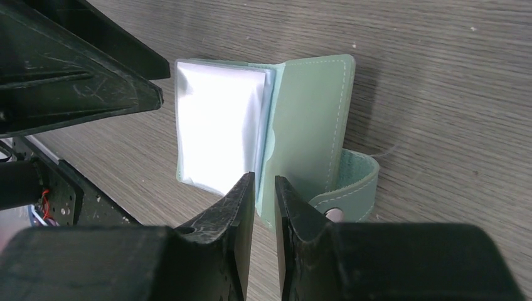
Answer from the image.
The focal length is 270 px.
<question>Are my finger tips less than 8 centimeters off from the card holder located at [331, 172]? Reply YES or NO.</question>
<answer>YES.</answer>
